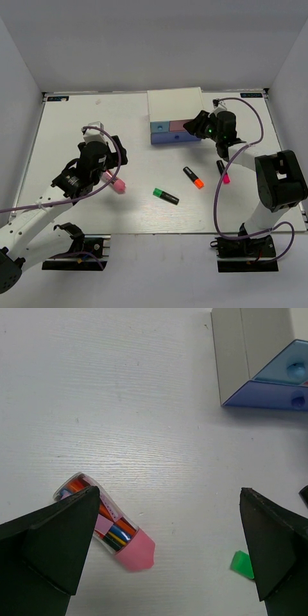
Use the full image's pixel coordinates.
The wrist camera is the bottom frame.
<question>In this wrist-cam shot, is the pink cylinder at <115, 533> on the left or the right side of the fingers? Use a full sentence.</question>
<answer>Aligning the TCP with the pink cylinder at <115, 533> requires a shift to the left.</answer>
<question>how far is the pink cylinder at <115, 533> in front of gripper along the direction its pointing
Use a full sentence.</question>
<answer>Depth-wise, along the approach, the pink cylinder at <115, 533> lies in front of the fingers by 1.3 in.</answer>
